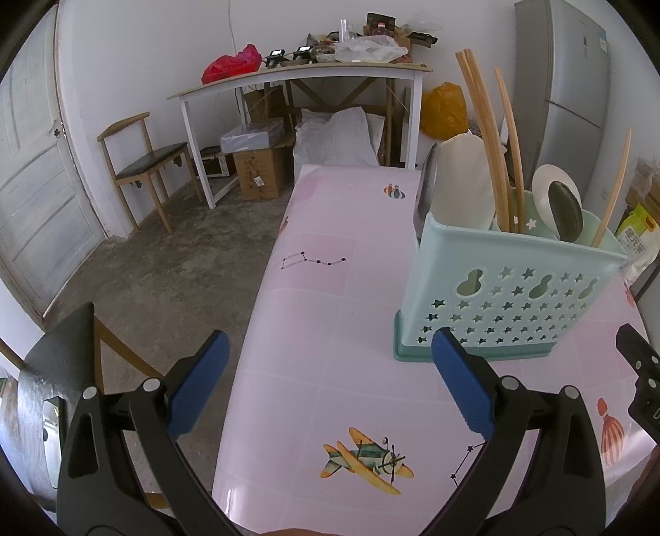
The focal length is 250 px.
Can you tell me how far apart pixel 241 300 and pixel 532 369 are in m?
0.88

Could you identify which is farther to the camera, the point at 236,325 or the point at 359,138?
the point at 359,138

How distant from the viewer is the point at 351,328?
242 mm

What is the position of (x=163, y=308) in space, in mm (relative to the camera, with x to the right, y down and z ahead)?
(-679, 186, 854)

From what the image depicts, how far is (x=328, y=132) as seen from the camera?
1343mm

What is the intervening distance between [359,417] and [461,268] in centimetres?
14.0

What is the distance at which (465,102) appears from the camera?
5.130 ft

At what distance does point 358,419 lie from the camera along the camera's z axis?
17.6 centimetres

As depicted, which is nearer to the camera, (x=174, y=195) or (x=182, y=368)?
(x=182, y=368)

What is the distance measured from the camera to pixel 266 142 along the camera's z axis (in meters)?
1.18

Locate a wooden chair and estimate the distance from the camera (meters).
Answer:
(140, 169), 0.982 meters

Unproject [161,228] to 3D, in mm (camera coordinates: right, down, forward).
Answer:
(-1037, -210, 1286)

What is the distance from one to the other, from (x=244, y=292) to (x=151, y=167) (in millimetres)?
854

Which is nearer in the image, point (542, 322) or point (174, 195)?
point (542, 322)

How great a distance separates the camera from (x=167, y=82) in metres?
1.19

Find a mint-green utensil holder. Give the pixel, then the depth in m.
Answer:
[499,297], 0.145 m

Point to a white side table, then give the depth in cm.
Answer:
(330, 71), 74.5 cm

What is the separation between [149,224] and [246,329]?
1.15 metres

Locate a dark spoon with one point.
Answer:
[565, 210]

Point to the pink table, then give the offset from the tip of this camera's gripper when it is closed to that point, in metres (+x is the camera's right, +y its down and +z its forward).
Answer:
(330, 289), offset (-0.001, -0.005, 0.150)

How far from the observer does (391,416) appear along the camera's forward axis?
0.576 ft

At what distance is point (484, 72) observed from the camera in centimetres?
133.1
